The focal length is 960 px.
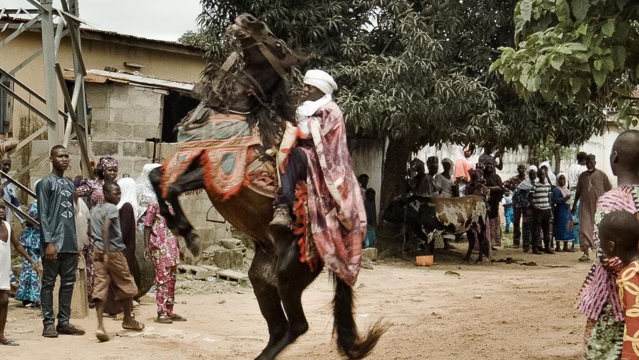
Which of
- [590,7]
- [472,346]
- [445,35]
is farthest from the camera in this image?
[445,35]

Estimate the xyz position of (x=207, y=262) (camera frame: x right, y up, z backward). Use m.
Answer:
(-1.68, -1.24, -14.55)

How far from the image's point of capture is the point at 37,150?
602 inches

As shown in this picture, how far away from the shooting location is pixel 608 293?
444 cm

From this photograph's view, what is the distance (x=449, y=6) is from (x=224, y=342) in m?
8.85

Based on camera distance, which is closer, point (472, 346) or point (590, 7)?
point (590, 7)

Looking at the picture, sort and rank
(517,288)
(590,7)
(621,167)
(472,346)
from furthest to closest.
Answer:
(517,288) > (472,346) > (590,7) > (621,167)

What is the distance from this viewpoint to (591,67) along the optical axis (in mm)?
6126

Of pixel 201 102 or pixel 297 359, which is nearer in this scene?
pixel 201 102

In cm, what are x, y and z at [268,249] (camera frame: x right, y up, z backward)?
(-38, -52, -724)

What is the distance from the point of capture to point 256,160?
697cm

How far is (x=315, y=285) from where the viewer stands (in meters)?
14.4

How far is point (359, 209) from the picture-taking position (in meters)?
7.04

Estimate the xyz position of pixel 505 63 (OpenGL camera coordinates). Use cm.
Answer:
(129, 80, -664)

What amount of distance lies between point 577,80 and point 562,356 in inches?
126

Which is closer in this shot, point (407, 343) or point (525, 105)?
point (407, 343)

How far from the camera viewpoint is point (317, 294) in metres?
13.3

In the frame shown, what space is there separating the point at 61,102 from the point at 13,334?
28.4 feet

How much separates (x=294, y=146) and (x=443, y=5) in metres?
10.1

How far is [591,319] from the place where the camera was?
4552 millimetres

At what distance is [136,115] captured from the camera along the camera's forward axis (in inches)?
646

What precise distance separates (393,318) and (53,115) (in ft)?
14.4

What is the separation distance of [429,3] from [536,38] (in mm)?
10390
